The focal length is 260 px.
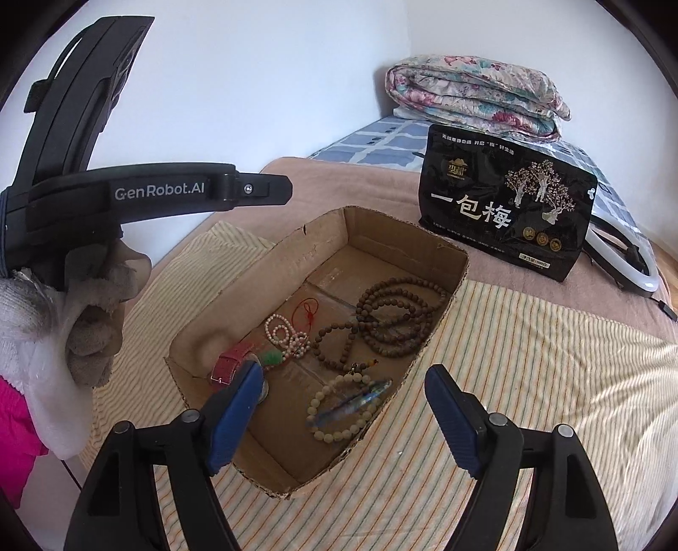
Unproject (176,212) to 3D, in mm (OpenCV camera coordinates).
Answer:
(-56, -28, 73)

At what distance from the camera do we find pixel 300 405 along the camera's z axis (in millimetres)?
211

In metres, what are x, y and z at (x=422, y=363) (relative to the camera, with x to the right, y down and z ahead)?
(0.075, 0.064, 0.227)

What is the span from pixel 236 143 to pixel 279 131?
138 mm

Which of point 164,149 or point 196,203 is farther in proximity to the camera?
point 164,149

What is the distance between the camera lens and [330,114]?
0.672 meters

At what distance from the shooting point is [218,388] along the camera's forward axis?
176 millimetres

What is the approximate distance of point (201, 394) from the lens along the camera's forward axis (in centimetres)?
19.3

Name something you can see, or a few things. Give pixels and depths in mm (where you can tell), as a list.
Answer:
- white ring light (627, 259)
- green jade pendant (271, 358): 237 mm
- blue glass bangle (354, 401)
- open cardboard box (462, 264): 231 mm
- red watch strap (231, 364): 180 mm
- black snack bag (504, 208): 269 mm

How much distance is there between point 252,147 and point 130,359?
49.3cm

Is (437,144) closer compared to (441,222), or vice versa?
(437,144)

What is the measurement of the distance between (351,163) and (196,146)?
358mm

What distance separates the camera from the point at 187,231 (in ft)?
1.460

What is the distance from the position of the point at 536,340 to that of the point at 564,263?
121 millimetres

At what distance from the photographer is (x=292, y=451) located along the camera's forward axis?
18.5 cm

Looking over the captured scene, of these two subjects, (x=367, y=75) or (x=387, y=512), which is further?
(x=367, y=75)

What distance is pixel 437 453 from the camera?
0.565 ft

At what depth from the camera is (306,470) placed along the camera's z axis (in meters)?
0.173
